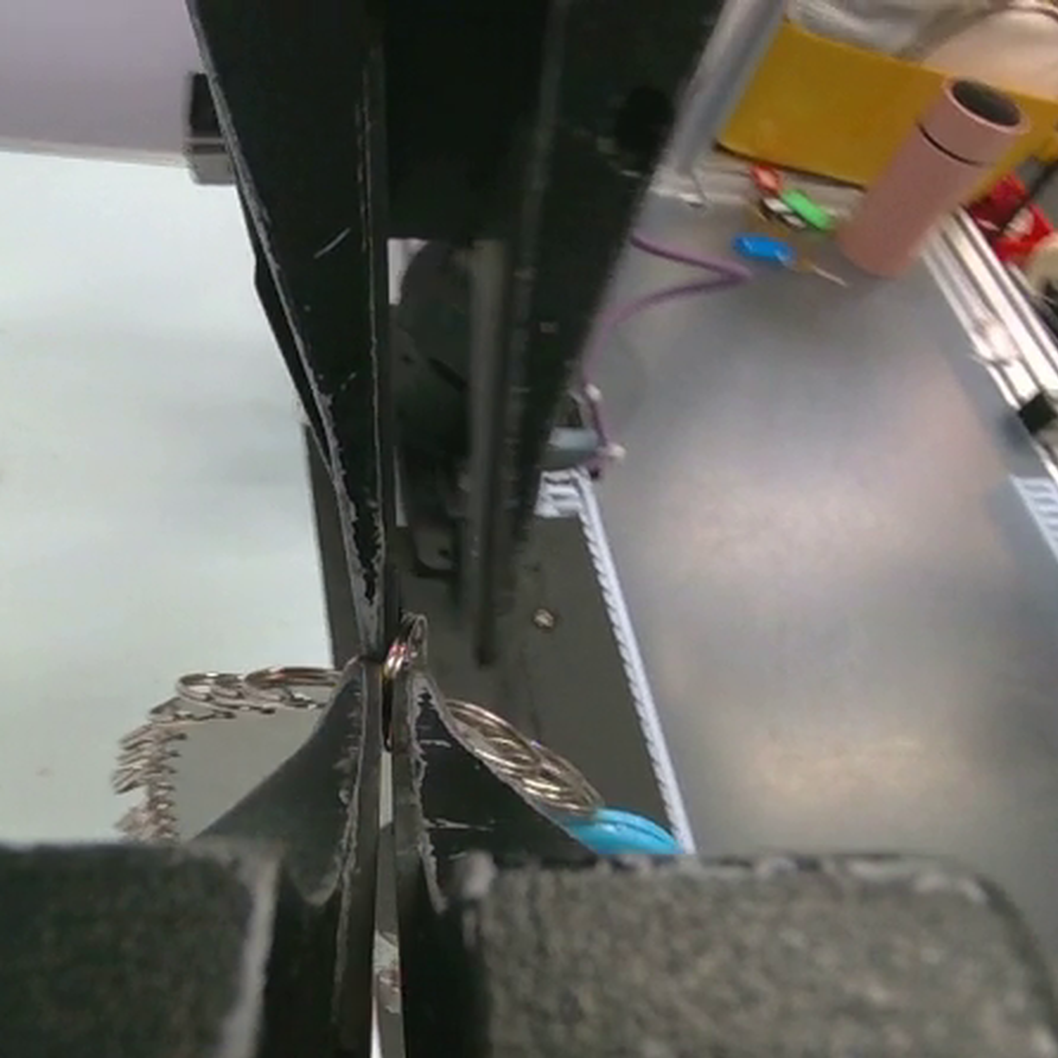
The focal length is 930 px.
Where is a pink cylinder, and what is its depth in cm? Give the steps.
Position in the image: (966, 131)
Edges: (896, 152), (960, 205)
Size in the image = √((960 − 896)² + (205 − 152)²) = 83 px
Real size ≈ 6.3 cm
Depth = focal length × real size ÷ size in the image = 930 × 6.3 ÷ 83 = 70.6 cm
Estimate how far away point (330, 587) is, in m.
0.493
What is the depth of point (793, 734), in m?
0.503
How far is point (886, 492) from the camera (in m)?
0.621
